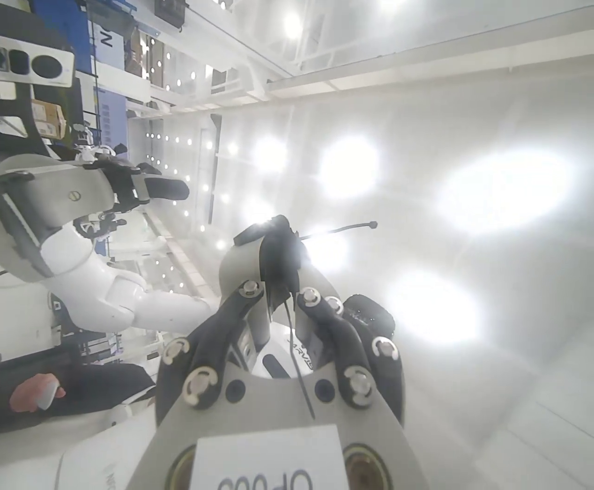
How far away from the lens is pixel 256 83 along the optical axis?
5.04 metres

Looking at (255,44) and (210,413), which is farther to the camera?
(255,44)

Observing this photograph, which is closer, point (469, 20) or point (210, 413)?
point (210, 413)

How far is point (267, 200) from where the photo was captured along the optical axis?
550.1 centimetres

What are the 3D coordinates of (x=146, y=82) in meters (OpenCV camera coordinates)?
(-3.347, -3.861, 4.976)

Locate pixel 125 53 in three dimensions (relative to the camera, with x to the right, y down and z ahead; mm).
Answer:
(-3475, -4120, 4490)

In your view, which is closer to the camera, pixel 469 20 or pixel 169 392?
pixel 169 392

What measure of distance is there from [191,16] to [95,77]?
226.1 centimetres

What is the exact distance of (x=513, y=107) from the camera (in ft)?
9.51

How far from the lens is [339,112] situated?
14.179 ft

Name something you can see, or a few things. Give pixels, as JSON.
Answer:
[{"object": "zip tie", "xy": [338, 228]}]

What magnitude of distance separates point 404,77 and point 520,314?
4.45m

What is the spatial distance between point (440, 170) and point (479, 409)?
4094 millimetres

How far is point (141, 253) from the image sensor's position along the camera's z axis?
6644 mm

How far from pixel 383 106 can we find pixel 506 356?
15.447ft

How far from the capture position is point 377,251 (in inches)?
162.24

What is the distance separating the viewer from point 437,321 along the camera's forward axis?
3721 millimetres

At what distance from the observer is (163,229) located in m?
7.19
